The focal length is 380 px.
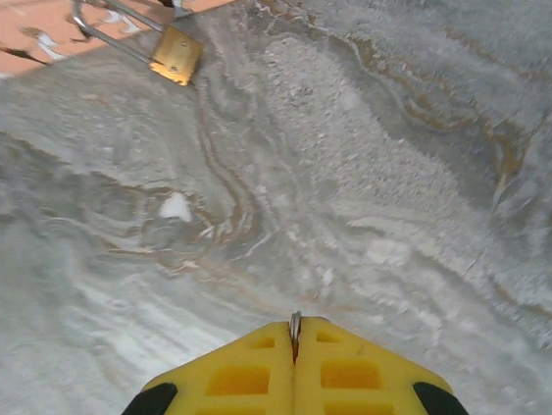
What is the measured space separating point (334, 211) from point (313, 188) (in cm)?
1.9

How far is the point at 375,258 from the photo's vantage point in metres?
0.217

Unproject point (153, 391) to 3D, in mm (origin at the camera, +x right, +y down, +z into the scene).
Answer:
(-20, 30, 64)

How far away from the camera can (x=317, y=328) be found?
87 millimetres

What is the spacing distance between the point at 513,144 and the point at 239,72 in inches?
6.66

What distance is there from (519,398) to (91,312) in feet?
0.833

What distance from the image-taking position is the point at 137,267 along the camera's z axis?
9.81 inches

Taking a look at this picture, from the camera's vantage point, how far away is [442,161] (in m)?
0.213

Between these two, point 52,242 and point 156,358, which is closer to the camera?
point 156,358

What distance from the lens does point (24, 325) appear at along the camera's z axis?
264 mm

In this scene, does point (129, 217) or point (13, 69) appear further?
point (13, 69)

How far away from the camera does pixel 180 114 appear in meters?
0.253

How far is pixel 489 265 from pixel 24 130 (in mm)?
320

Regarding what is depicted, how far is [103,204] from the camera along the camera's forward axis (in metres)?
0.259

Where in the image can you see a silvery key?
[293,324]

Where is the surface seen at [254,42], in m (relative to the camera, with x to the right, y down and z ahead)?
(-0.014, -0.107, 0.246)

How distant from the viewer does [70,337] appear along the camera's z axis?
10.05 inches

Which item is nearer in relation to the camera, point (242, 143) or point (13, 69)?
point (242, 143)

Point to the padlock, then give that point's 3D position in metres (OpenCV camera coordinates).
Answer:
(175, 54), at (-0.062, -0.095, 0.238)
